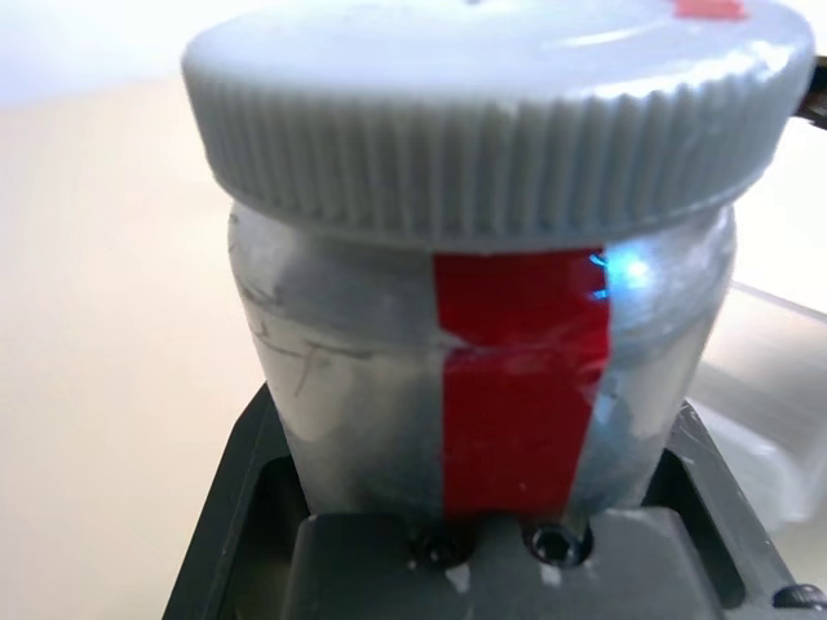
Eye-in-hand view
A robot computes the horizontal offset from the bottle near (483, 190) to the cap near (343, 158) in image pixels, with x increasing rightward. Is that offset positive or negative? negative
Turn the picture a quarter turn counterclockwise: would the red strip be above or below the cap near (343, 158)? above
